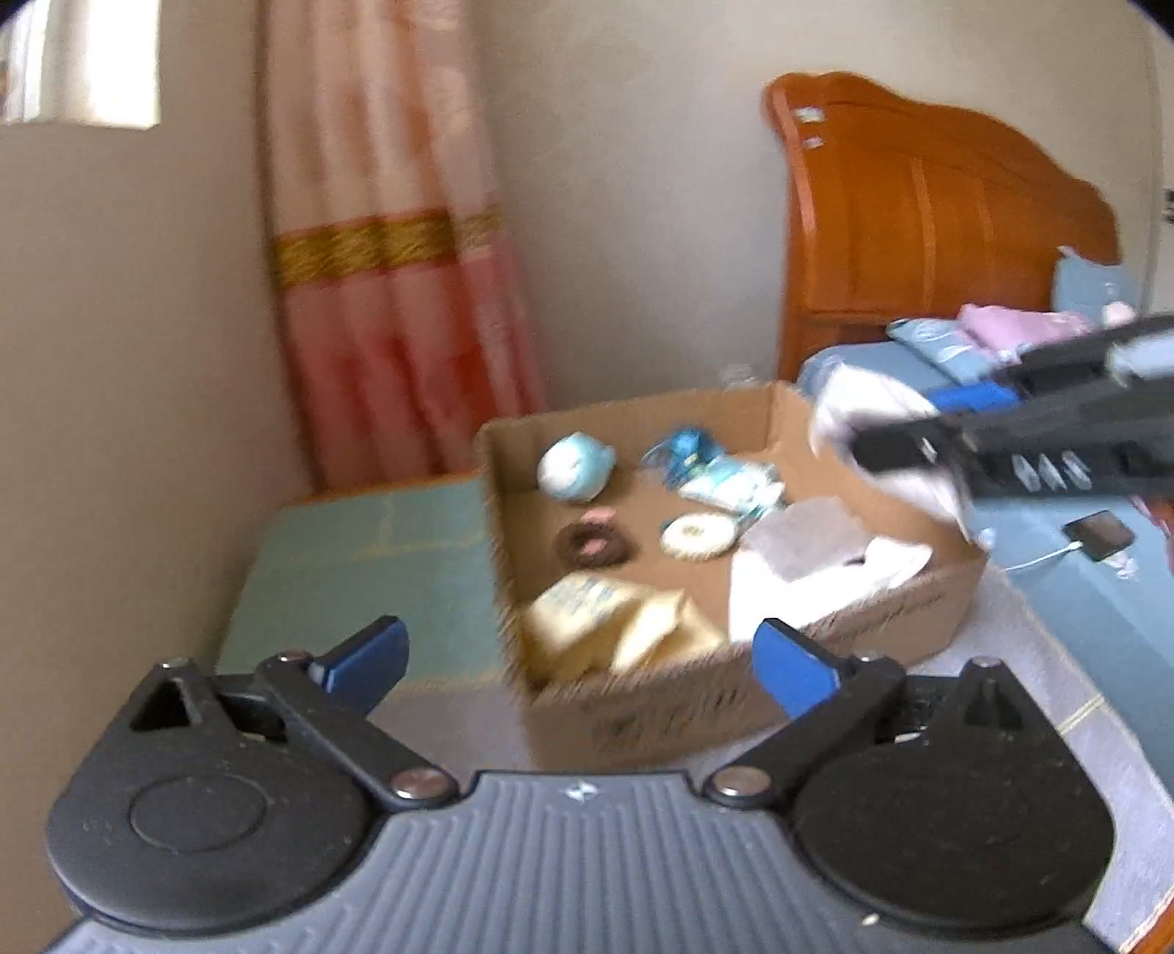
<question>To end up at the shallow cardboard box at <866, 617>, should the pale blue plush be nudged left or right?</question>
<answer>right</answer>
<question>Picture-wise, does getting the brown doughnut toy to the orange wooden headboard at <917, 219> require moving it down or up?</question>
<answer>up</answer>
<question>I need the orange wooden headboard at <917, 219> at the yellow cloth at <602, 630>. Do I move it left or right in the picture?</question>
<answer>left</answer>
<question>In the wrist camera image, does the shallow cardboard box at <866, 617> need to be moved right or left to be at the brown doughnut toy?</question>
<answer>left</answer>
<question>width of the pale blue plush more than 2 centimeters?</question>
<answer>yes</answer>
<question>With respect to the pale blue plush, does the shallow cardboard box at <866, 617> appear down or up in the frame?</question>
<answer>down</answer>
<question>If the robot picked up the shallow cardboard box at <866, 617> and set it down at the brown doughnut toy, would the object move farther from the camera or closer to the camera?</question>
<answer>farther</answer>
